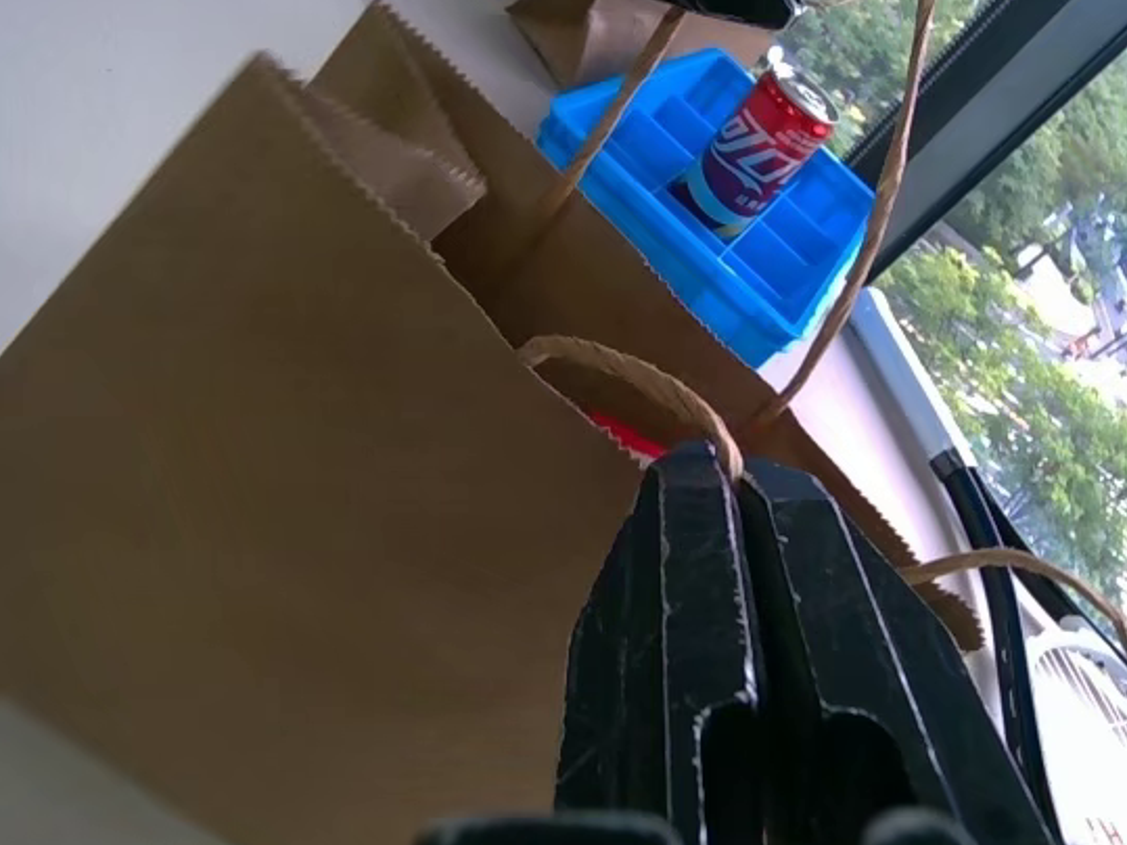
In reality, the can is five centimetres wide.
Judging by eye, the can is forty-eight centimetres from the camera.
The actual length of the can is close to ten centimetres.
